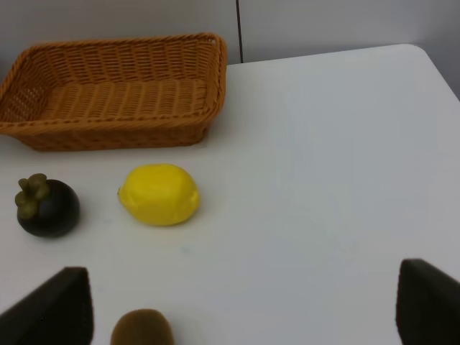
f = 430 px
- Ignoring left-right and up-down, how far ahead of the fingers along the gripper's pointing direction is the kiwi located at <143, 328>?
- 17.5 centimetres.
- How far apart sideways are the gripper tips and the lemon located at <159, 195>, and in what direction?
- 7.3 centimetres left.
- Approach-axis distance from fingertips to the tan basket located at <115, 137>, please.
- 40.3 centimetres.
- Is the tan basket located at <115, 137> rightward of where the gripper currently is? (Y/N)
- N.
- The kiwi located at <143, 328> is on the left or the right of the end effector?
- Left.
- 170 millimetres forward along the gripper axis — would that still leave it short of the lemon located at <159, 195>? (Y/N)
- Y.
